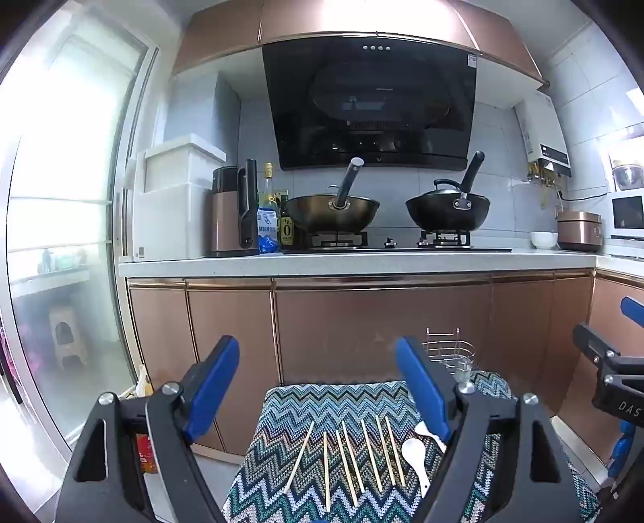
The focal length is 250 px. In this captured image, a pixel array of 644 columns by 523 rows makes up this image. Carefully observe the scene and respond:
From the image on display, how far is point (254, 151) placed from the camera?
111.4 centimetres

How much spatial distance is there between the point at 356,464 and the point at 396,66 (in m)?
1.194

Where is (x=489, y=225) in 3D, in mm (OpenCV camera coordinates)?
(886, -234, 1048)

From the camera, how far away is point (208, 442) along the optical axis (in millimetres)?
702

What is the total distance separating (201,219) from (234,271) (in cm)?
20.6

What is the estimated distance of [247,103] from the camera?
107.9 centimetres

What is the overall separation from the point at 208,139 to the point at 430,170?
100.7 centimetres

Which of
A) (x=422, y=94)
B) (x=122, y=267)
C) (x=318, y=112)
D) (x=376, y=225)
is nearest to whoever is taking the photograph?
(x=122, y=267)

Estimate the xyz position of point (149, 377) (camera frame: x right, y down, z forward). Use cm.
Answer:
(-61.7, 39.1, 68.5)

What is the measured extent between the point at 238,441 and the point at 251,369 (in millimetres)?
347

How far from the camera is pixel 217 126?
0.864 m

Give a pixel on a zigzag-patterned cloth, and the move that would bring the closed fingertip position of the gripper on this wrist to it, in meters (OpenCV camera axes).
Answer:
[306,406], offset (-0.029, 0.280, 0.381)

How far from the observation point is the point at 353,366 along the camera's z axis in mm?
602

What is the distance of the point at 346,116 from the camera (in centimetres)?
75.6

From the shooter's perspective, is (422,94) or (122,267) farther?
(422,94)

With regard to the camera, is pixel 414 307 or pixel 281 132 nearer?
pixel 414 307

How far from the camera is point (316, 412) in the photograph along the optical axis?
0.488 m

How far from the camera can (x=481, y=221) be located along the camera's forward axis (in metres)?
0.708
